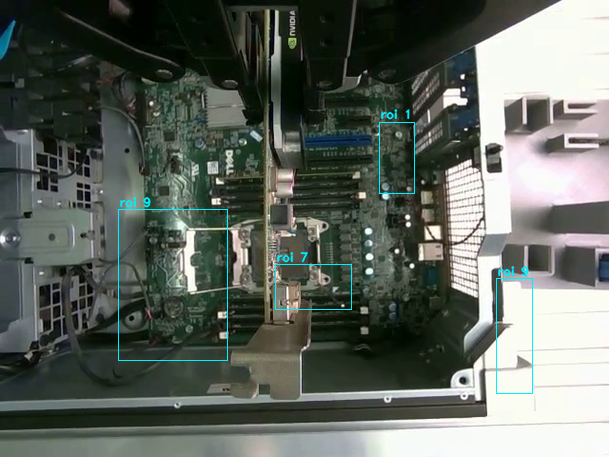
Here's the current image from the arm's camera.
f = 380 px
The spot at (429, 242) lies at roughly 36.4 cm from the camera.
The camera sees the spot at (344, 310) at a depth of 38.9 cm.
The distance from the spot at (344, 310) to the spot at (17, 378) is 30.0 cm.
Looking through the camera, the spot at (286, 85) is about 14.1 cm away.
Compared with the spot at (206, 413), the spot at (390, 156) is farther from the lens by 14.9 cm.
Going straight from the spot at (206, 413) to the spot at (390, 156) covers 29.1 cm.
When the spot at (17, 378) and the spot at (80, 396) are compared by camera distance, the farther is the spot at (17, 378).
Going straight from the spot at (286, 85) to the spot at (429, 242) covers 26.6 cm.
